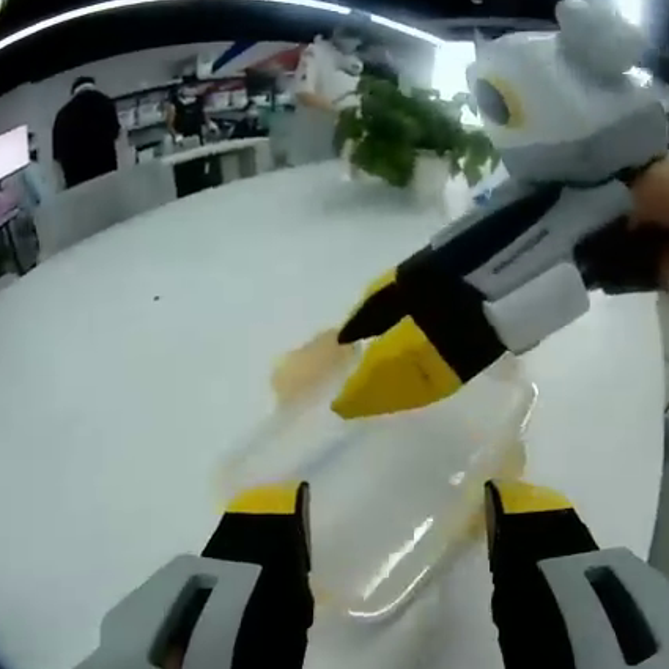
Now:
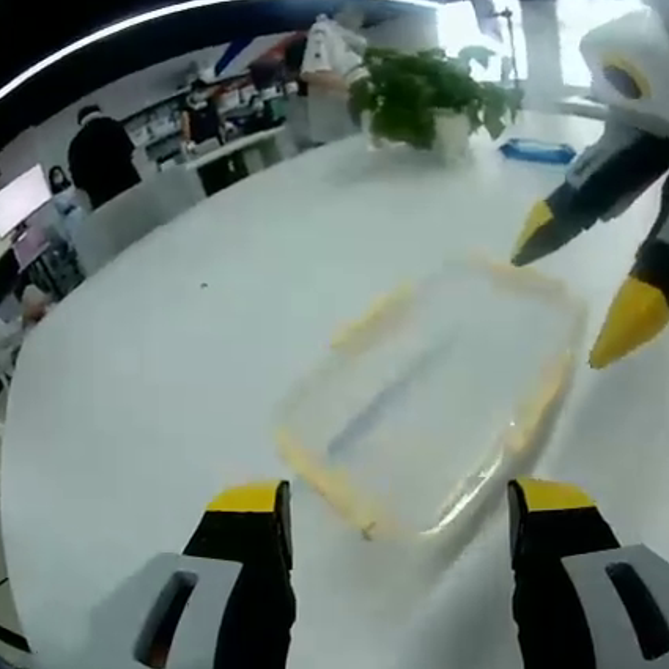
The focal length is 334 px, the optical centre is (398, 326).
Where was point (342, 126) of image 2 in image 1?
[322, 151]
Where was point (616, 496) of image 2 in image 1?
hidden
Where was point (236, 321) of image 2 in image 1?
[185, 345]
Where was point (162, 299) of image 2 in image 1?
[115, 303]
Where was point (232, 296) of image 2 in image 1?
[183, 315]
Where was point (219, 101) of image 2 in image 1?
[208, 99]
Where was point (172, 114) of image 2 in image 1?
[161, 102]
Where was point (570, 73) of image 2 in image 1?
hidden
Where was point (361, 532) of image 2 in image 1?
hidden
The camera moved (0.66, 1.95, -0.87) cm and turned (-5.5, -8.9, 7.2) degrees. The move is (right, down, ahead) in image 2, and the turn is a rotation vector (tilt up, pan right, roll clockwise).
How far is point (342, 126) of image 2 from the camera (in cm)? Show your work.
In image 1: (322, 151)
Lens distortion: too large to triangulate
Estimated depth ≈ 134.5 cm
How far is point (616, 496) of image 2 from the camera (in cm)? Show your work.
In image 1: hidden, so can't triangulate
Estimated depth ≈ 15.0 cm
